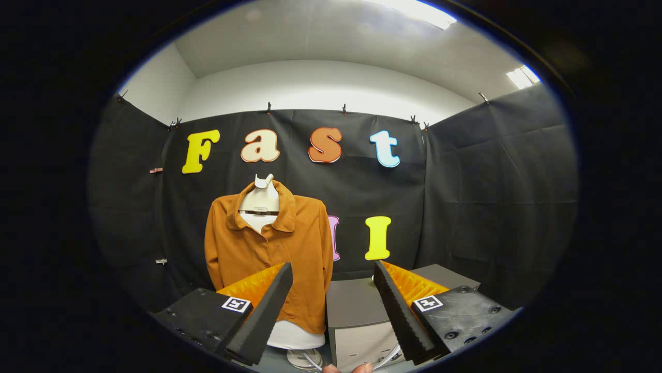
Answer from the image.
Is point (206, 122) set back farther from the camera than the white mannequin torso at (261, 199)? Yes
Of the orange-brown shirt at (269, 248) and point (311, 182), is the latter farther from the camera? Yes
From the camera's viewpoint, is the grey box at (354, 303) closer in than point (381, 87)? Yes
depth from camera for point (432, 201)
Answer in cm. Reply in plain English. The camera sees point (432, 201) at a depth of 101.8 centimeters.
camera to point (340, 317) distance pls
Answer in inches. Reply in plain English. From the viewpoint of this photo, point (340, 317) is 13.8 inches away.
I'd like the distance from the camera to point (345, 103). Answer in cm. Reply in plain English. Looking through the camera, point (345, 103) is about 106.0 centimeters away.
